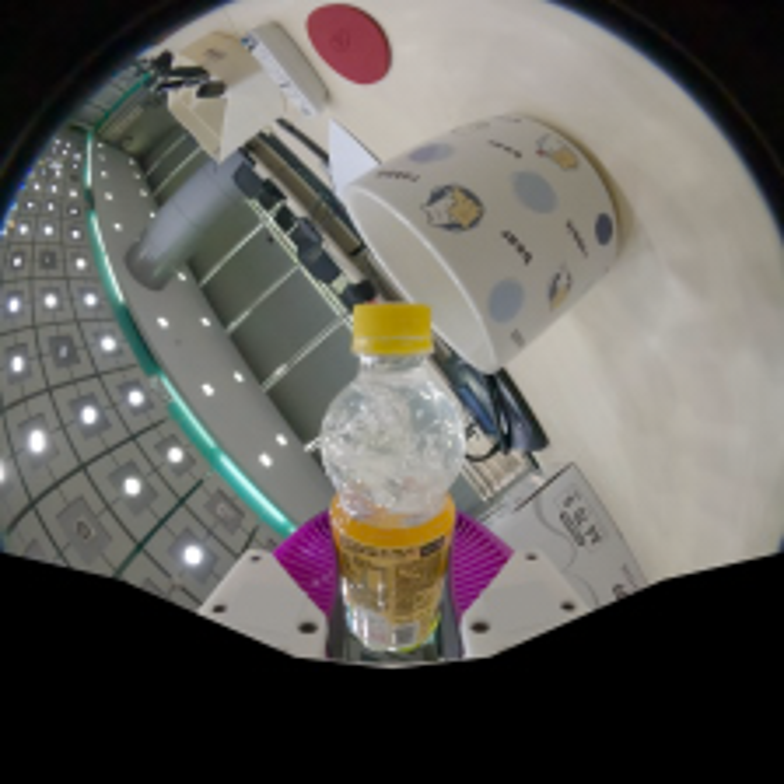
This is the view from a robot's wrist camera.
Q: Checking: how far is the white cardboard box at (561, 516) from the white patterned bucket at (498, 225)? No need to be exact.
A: Looks like 40 cm.
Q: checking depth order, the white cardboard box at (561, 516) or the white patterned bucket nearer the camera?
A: The white patterned bucket is closer.
